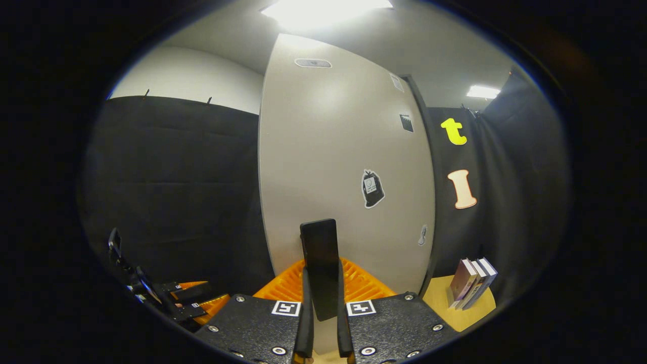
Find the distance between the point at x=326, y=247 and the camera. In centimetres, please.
roughly 11.8 cm

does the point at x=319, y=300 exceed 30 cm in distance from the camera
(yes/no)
no

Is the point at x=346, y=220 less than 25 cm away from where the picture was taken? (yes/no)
yes

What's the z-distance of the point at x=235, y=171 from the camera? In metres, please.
roughly 0.456 m

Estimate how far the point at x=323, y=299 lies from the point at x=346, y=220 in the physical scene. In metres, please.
roughly 0.091 m

